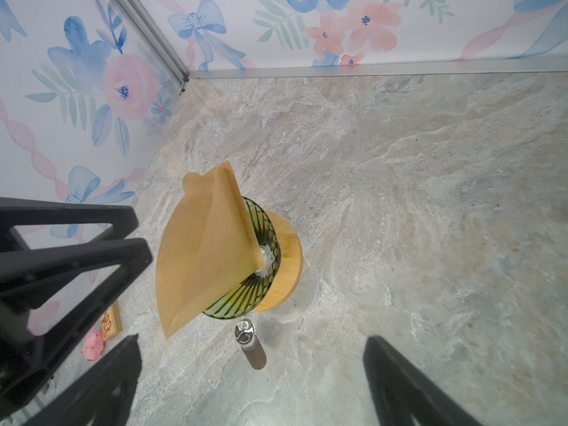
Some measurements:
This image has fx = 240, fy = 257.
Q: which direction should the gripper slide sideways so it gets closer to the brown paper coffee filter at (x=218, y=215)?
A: left
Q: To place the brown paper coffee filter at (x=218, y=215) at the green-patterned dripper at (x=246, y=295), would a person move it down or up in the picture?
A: down
